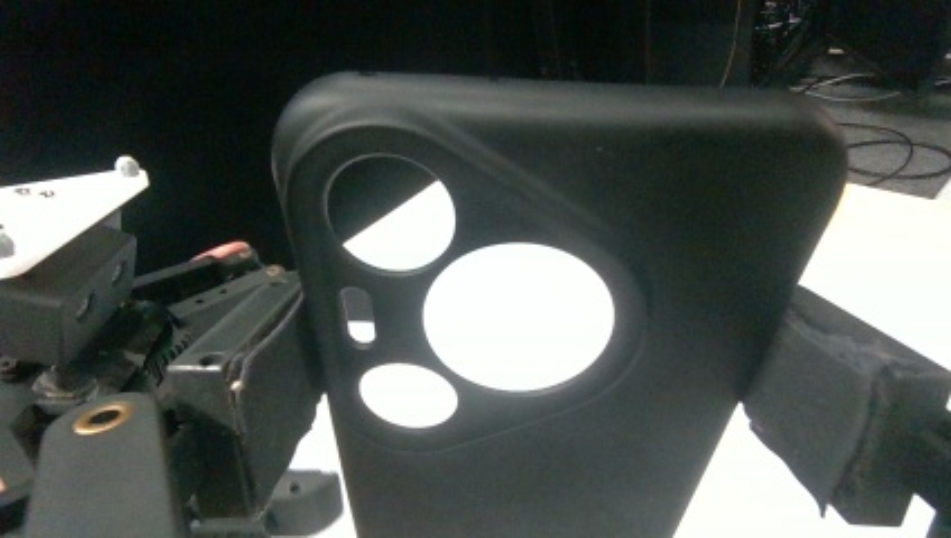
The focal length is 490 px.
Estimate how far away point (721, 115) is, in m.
0.060
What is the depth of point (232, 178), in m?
0.899
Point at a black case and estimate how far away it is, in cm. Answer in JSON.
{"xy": [671, 182], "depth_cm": 6.3}
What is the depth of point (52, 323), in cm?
14.9
